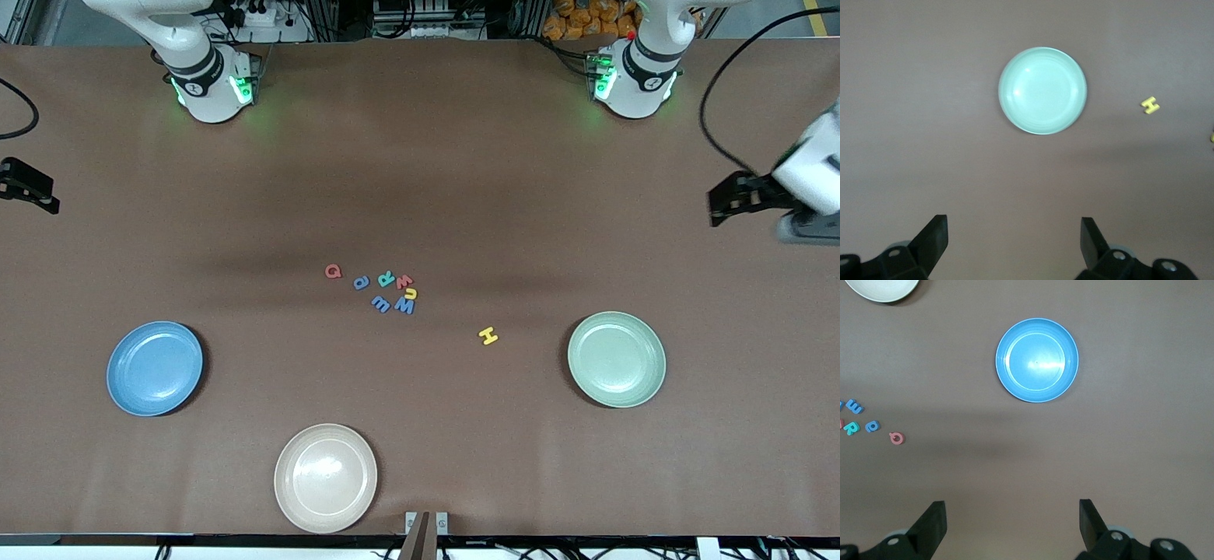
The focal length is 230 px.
fingertip plane to the blue plate at column 1037, row 359: 411 millimeters.
sideways and up-down TCP shift to the blue plate at column 1037, row 359: 37 millimeters to the right; 164 millimeters up.
